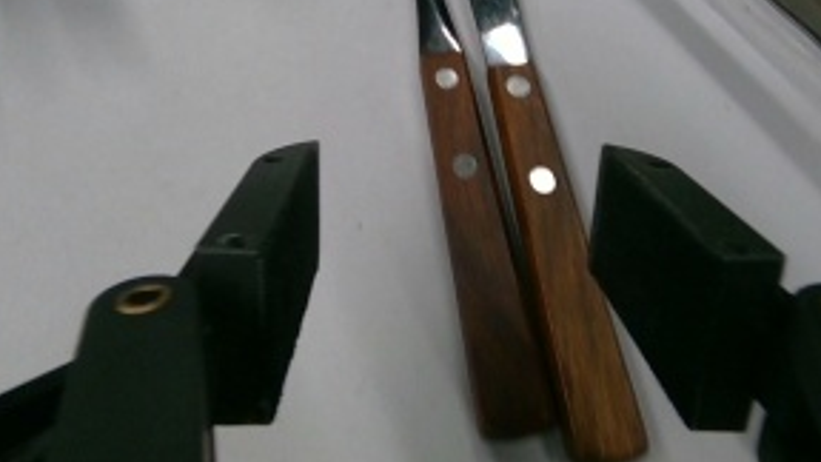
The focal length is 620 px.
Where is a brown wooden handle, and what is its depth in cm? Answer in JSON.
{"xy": [508, 375], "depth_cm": 13.0}
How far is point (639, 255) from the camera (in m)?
0.08
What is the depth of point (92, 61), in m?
0.20
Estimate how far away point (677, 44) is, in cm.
17.2
